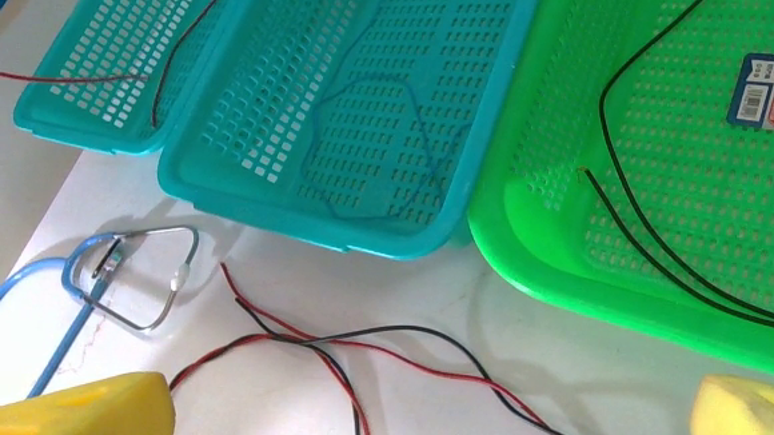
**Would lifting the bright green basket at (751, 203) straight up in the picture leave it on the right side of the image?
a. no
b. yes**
b

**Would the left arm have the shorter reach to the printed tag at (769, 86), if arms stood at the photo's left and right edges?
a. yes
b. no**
b

